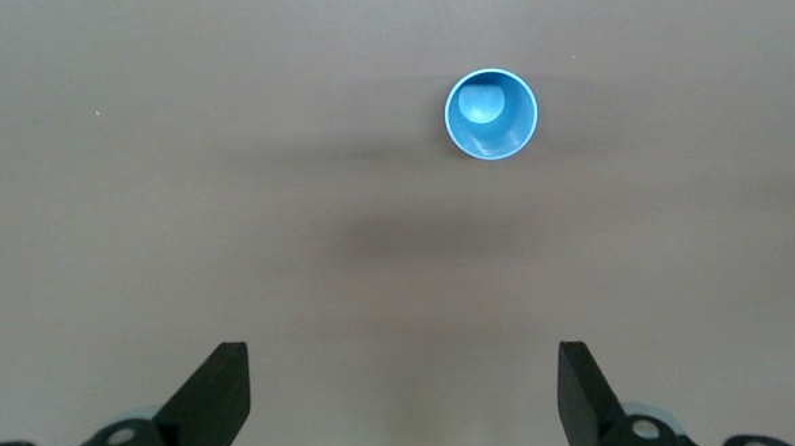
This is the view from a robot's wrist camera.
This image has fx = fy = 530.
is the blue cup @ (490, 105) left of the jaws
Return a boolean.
false
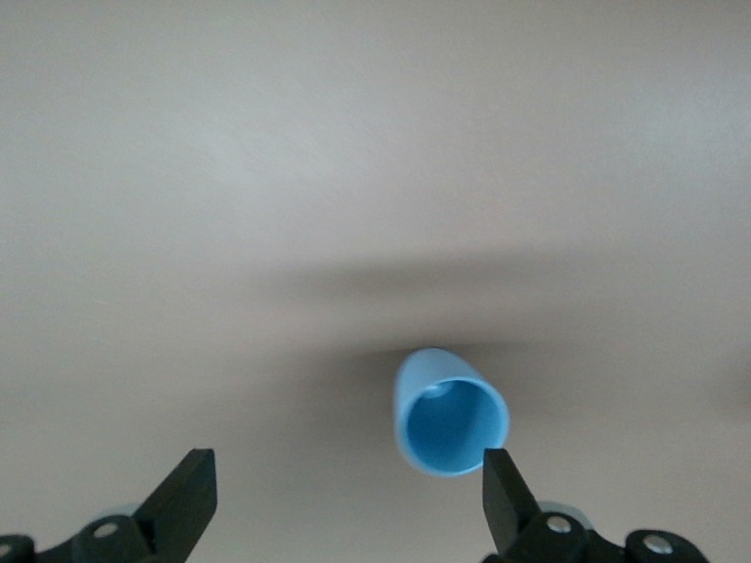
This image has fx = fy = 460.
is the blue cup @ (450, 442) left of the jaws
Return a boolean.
false
